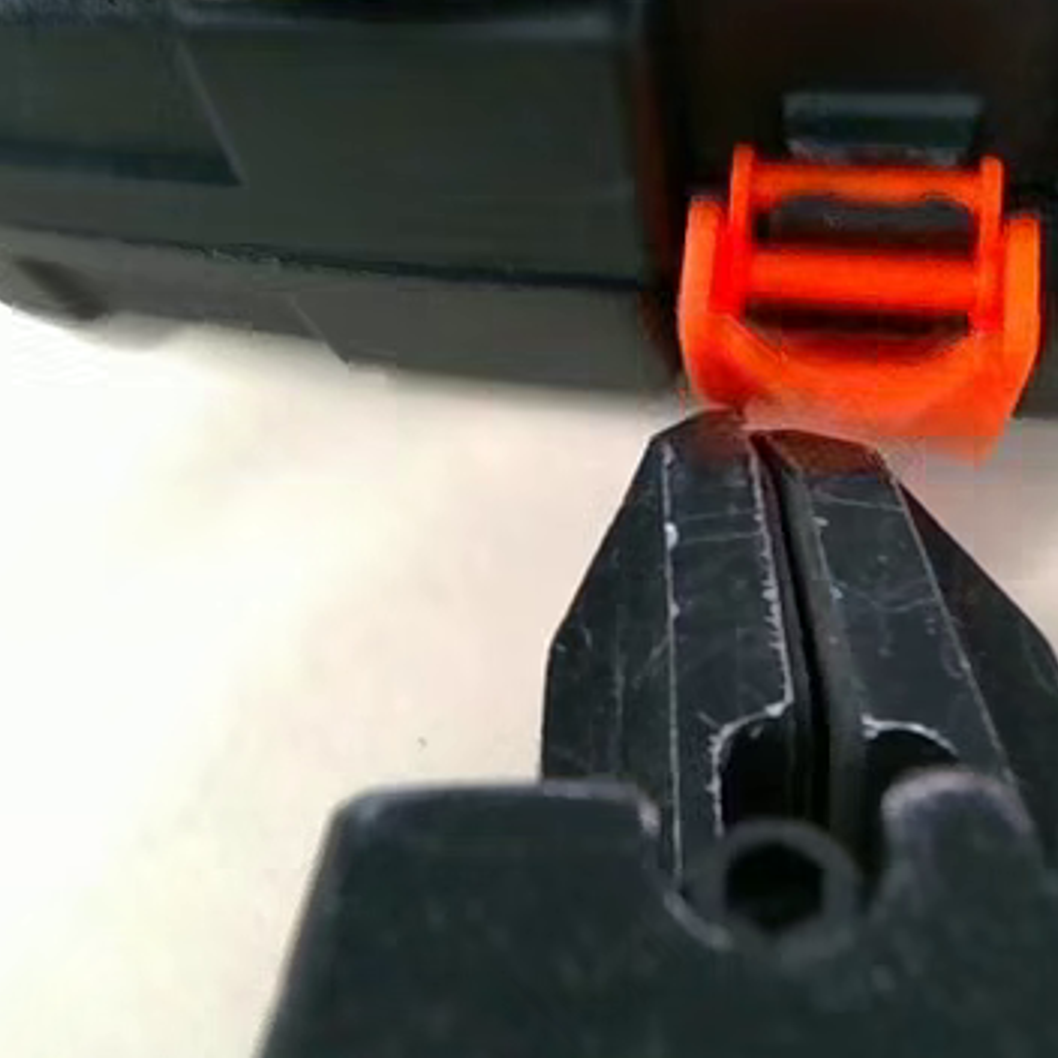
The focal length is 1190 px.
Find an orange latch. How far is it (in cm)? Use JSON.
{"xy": [861, 299], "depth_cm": 9.6}
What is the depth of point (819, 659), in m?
0.067
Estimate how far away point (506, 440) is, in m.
0.141
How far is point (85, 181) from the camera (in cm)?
11.1
